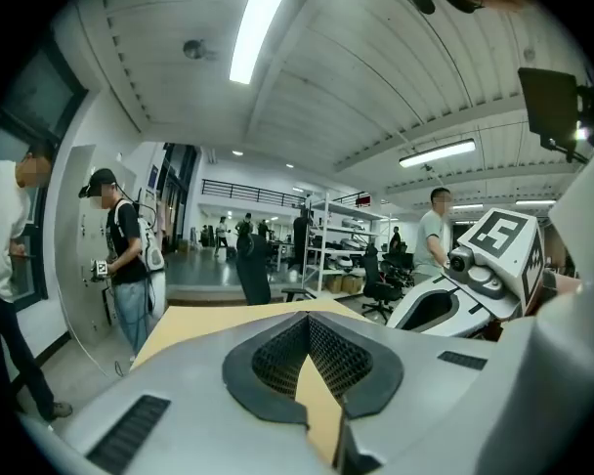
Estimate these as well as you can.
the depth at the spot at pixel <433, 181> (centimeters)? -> 252.0
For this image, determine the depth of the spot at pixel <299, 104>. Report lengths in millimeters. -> 1479
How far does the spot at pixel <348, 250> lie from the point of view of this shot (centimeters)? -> 257.7
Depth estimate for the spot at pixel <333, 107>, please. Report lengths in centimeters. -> 147.1
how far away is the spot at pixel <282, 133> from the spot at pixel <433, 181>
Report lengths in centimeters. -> 342.0
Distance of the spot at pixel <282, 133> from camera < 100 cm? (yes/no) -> No.
